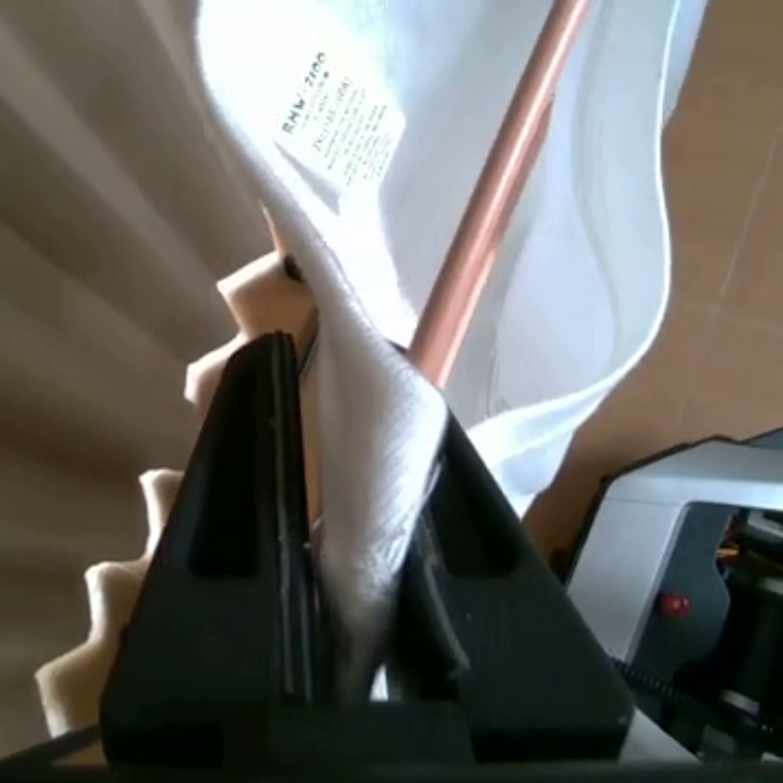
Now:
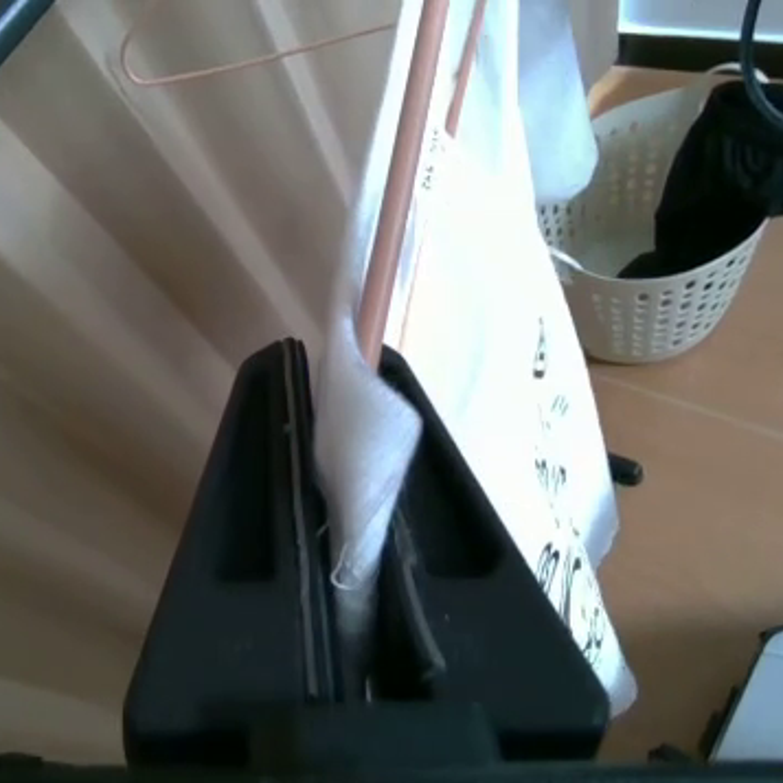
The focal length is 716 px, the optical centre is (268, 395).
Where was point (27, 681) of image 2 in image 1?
out of view
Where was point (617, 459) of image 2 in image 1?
hidden
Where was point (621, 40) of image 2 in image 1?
out of view
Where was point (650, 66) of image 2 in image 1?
out of view
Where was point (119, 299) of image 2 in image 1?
out of view
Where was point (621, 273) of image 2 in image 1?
hidden
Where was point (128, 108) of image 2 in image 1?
out of view
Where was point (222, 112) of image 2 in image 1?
out of view
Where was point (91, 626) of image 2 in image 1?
out of view
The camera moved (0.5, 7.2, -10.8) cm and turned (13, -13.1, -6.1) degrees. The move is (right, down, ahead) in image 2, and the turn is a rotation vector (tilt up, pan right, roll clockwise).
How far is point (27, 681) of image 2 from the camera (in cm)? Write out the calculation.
Match in image 1: out of view, so can't triangulate
Depth by eye ≈ 94.7 cm
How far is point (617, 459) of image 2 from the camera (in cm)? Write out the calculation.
Match in image 1: hidden, so can't triangulate
Depth by eye ≈ 128.7 cm
